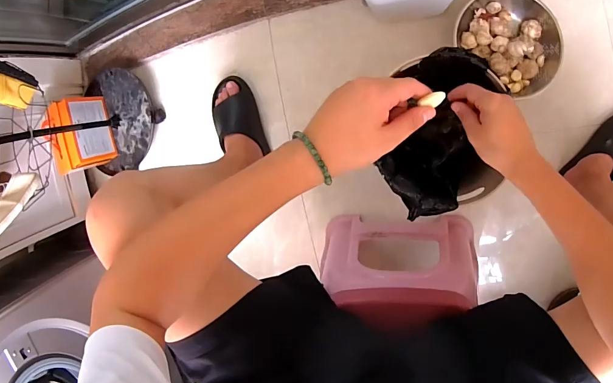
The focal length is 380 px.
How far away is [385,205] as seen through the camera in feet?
2.761

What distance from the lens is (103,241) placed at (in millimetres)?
368

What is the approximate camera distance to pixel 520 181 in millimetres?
350

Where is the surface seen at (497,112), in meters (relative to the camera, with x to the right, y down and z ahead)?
(0.213, -0.089, 0.375)

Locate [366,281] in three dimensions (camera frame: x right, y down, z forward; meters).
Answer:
(0.098, 0.151, 0.612)

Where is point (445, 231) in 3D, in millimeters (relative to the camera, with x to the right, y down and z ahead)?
(285, 84, 734)

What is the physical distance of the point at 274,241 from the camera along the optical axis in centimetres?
93.0

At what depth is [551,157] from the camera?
2.170ft

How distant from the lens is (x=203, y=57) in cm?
86.8

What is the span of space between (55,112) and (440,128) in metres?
0.939

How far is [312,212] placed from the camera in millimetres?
885

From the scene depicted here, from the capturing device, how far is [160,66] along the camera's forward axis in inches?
35.51

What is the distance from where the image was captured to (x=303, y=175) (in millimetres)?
329

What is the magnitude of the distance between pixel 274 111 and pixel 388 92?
22.10 inches

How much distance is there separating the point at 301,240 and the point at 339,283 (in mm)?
296
